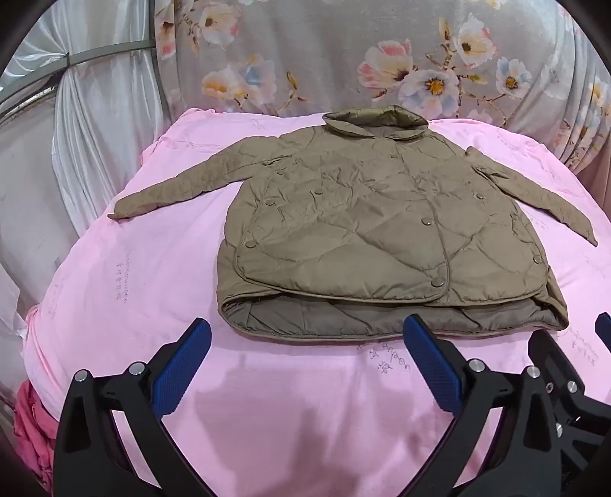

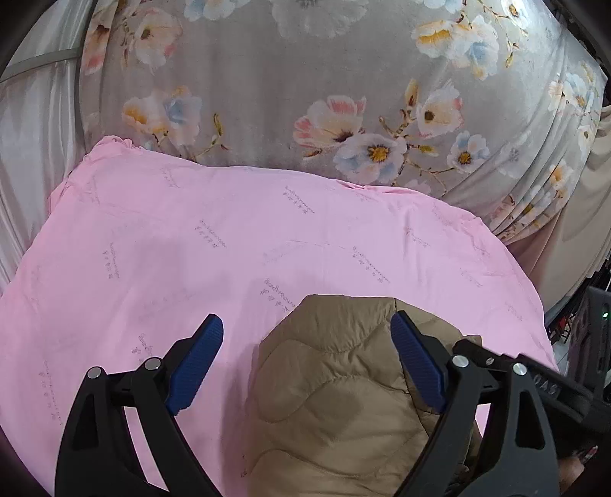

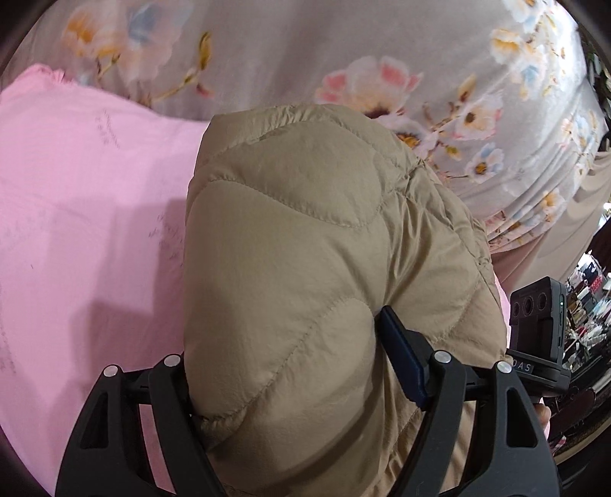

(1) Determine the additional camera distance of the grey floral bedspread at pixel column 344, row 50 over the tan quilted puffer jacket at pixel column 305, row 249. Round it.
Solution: 19 centimetres
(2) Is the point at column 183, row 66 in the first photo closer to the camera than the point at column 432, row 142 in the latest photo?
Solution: no
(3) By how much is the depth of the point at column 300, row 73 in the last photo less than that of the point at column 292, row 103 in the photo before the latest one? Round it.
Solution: 19 centimetres
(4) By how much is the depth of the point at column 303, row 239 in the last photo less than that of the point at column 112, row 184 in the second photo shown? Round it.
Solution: 33 centimetres
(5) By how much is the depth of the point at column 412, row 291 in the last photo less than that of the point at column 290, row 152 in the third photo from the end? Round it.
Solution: 35 centimetres
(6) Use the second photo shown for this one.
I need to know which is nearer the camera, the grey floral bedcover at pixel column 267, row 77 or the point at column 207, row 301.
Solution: the point at column 207, row 301
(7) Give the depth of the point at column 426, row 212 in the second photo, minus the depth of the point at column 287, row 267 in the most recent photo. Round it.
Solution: 62 centimetres
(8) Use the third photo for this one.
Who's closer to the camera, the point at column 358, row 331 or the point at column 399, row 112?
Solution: the point at column 358, row 331
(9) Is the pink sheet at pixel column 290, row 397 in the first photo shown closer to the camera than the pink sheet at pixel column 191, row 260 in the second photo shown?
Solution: yes
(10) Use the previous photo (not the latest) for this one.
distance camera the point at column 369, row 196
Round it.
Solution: 69 centimetres
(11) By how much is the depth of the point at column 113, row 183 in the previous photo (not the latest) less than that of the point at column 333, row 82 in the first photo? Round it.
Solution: 17 centimetres
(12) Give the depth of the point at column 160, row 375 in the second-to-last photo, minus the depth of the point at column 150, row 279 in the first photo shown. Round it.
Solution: -21 centimetres
